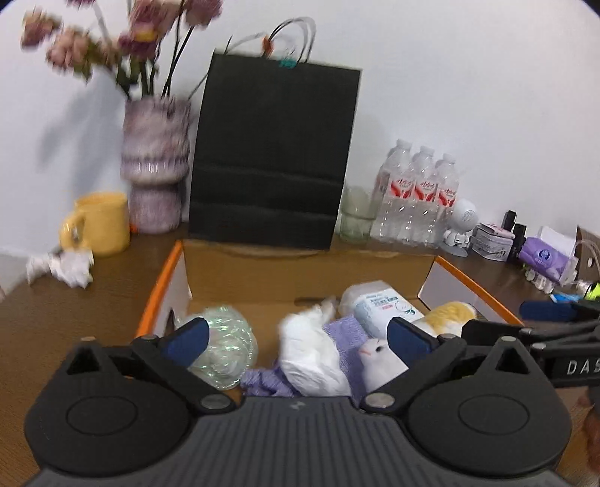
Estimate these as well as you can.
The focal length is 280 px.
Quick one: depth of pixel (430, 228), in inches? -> The camera is 24.0 in from pixel (430, 228).
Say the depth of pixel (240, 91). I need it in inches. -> It's 15.3 in away.
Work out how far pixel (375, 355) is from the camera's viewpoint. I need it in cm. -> I'd estimate 19.7 cm.
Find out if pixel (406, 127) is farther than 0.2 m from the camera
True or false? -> true
